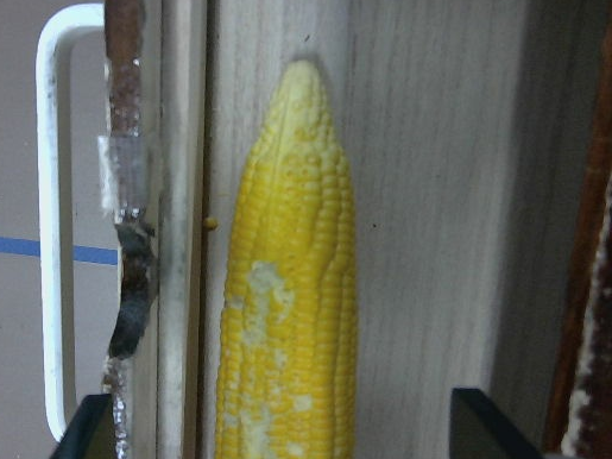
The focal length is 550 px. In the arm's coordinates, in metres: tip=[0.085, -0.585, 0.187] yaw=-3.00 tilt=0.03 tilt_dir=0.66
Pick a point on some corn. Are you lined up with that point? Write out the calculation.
Corn: pixel (285, 387)
Where the gripper would land: (274, 370)
Gap right in the image ≈ 0.003 m
Gap up in the image ≈ -0.006 m
Image right, in the arm's axes = (cos(yaw), sin(yaw)) = (cos(-3.00), sin(-3.00)) = (-0.990, -0.141)
Image up, in the arm's axes = (-sin(yaw), cos(yaw)) = (0.141, -0.990)
Move = gap right · image right + gap up · image up = 0.003 · (-0.990, -0.141) + (-0.006) · (0.141, -0.990) = (-0.004, 0.006) m
Goal = tip + move = (0.085, -0.585) + (-0.004, 0.006) = (0.081, -0.579) m
Distance to move = √((-0.004)² + 0.006²) = 0.007 m
Lined up (within 0.02 m)? 0.007 < 0.02, so yes
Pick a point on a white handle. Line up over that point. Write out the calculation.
White handle: pixel (82, 19)
Where the gripper would land: (274, 370)
Gap right in the image ≈ -0.061 m
Gap up in the image ≈ 0.117 m
Image right, in the arm's axes = (cos(yaw), sin(yaw)) = (cos(-3.00), sin(-3.00)) = (-0.990, -0.141)
Image up, in the arm's axes = (-sin(yaw), cos(yaw)) = (0.141, -0.990)
Move = gap right · image right + gap up · image up = -0.061 · (-0.990, -0.141) + 0.117 · (0.141, -0.990) = (0.077, -0.107) m
Goal = tip + move = (0.085, -0.585) + (0.077, -0.107) = (0.162, -0.692) m
Distance to move = √(0.077² + (-0.107)²) = 0.132 m
Lined up to begin with (within 0.02 m)? 0.132 ≥ 0.02, so no
